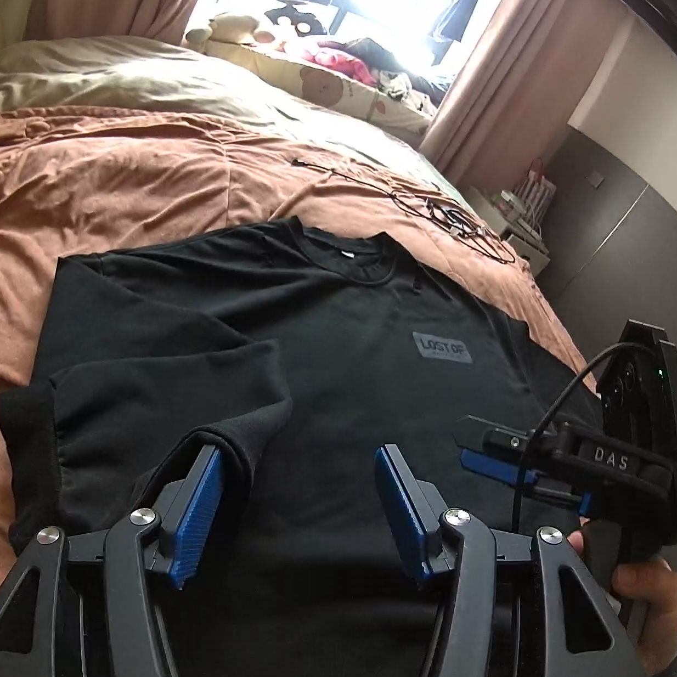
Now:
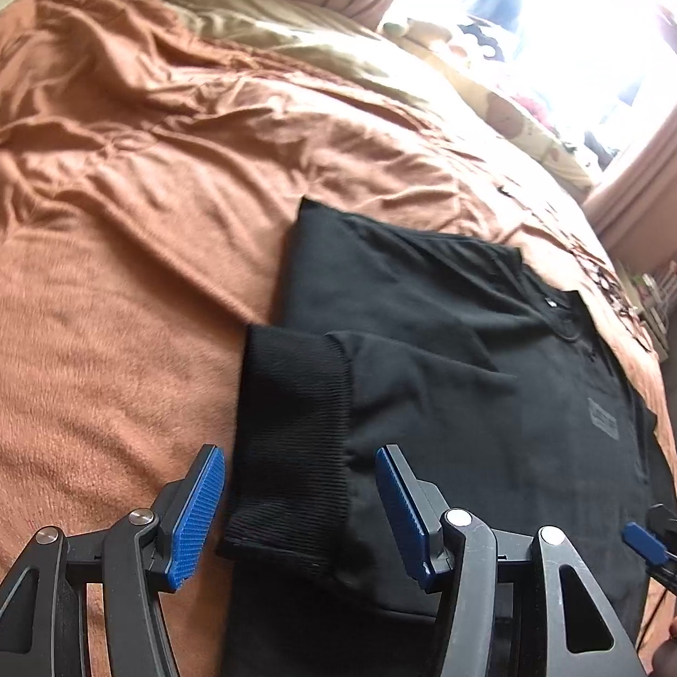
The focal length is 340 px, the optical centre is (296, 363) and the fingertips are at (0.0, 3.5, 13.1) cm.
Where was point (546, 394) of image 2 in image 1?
[340, 347]
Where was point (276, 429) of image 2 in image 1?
[18, 462]
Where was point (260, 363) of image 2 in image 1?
[5, 415]
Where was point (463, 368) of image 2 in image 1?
[193, 358]
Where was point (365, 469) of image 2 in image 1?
[87, 465]
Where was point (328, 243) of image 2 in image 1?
[74, 292]
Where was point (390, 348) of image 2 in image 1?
[99, 367]
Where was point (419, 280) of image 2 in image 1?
[174, 289]
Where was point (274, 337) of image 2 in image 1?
[11, 394]
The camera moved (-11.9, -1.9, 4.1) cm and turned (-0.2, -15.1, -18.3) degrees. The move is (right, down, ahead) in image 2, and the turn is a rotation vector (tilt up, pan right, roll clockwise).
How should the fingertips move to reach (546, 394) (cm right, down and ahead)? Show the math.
Same point in image 1: (340, 347)
Lens distortion: too large to triangulate
Depth ~ 25.6 cm
Right of the camera ~ 23.6 cm
Down from the camera ~ 2.9 cm
Offset = (right, down, depth) - fingertips = (23.6, 2.9, 25.6) - (0.0, 3.5, 13.1) = (23.6, -0.6, 12.5) cm
Between the fingers? no
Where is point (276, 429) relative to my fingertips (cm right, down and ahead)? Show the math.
Same point in image 1: (18, 462)
Lens distortion: too large to triangulate
Depth ~ 14.4 cm
Right of the camera = (x - centre x) * depth / focal length = (276 - 296) * 14.4 / 340 = -0.8 cm
Down from the camera = (y - centre y) * depth / focal length = (429 - 363) * 14.4 / 340 = 2.8 cm
Offset = (right, down, depth) - fingertips = (-0.8, 2.8, 14.4) - (0.0, 3.5, 13.1) = (-0.8, -0.7, 1.3) cm
Between the fingers? maybe
